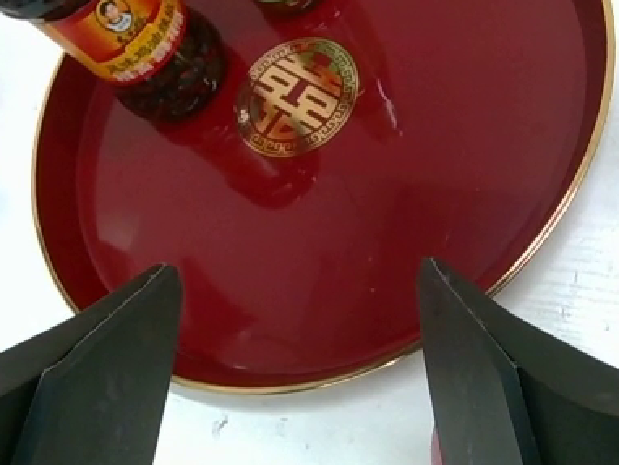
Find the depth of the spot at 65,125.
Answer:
14.6 inches
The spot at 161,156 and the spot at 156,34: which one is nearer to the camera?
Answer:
The spot at 156,34
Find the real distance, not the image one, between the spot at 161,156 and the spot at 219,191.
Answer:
1.9 inches
